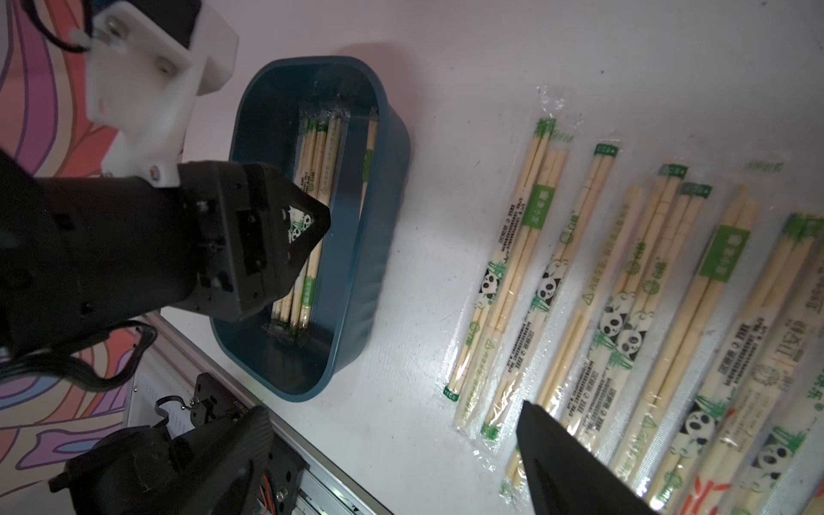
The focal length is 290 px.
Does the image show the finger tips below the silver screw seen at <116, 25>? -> yes
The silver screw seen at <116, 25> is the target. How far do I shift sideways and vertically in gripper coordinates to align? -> 11.6 centimetres left / 11.4 centimetres up
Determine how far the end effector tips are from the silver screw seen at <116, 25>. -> about 18.1 centimetres
